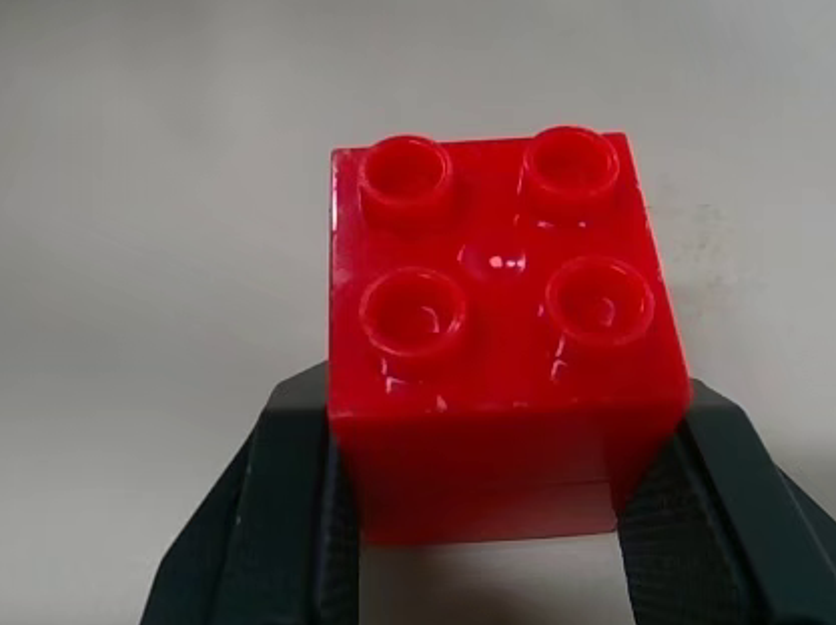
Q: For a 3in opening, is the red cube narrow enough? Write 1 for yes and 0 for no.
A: 1
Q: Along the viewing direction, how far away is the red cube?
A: 2.7in
